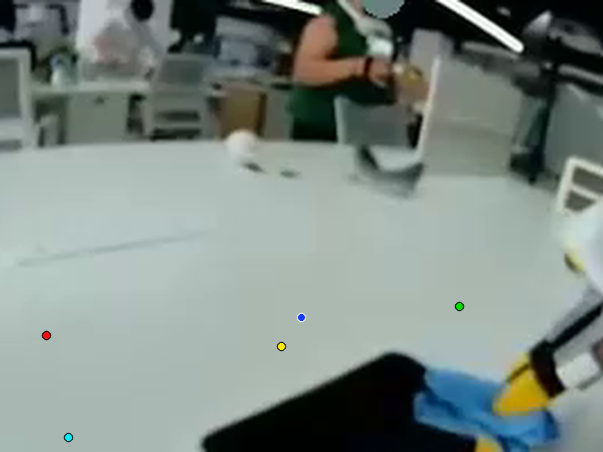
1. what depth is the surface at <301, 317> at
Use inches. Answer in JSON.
{"answer_in": 18.9}
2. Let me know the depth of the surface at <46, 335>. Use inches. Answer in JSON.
{"answer_in": 14.3}
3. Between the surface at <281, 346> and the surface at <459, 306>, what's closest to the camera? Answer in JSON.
{"answer": "surface at <281, 346>"}
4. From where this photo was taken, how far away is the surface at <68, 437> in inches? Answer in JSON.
{"answer_in": 10.5}
